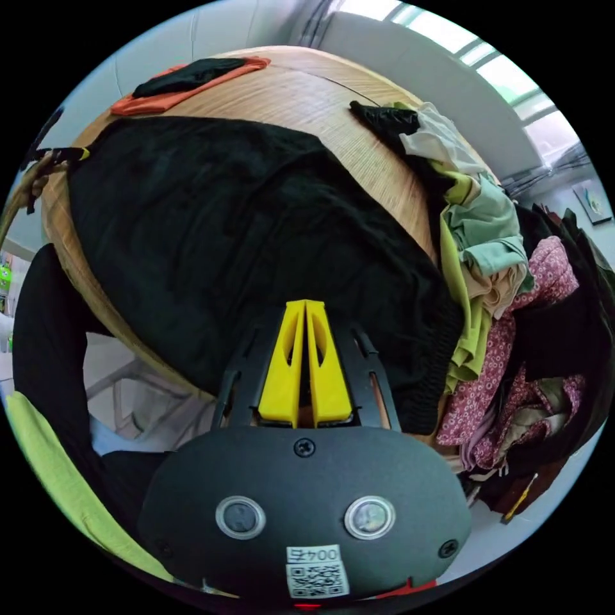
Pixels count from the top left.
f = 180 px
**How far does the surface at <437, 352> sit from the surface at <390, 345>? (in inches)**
3.1

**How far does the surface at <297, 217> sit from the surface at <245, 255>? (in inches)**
2.9

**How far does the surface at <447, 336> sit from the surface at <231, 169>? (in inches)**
14.3

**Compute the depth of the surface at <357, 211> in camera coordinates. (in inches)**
8.3

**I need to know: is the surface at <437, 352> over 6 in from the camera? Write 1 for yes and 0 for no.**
1

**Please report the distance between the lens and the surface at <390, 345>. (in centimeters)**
18.9

